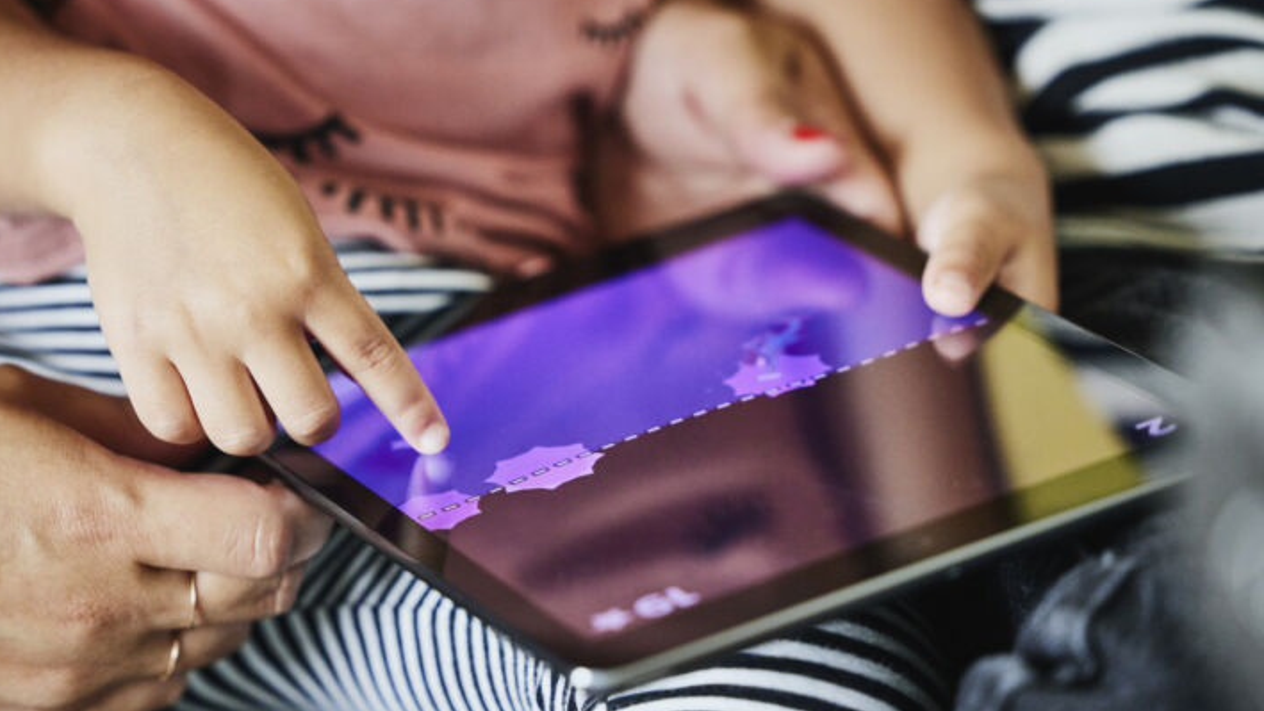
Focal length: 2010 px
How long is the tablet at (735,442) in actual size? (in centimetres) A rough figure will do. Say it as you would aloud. Twenty-five centimetres.
